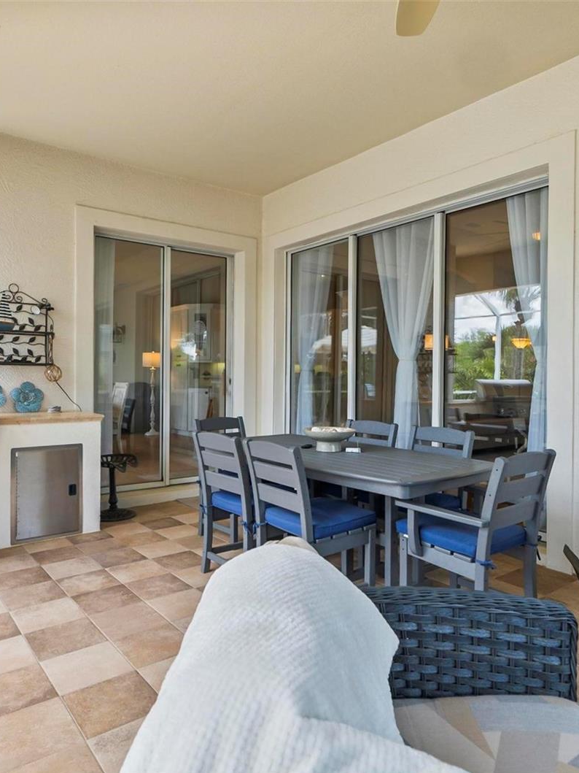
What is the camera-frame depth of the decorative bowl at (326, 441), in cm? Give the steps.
Edges: (304, 432), (354, 434)
Physical span across the view ≈ 34.4 cm
Apparent span = sqrt((354 - 304)^2 + (434 - 432)^2) = 50 px
Focal length ≈ 520 px
Depth = focal length * physical span / apparent span = 520 * 34.4 / 50 = 357.8 cm
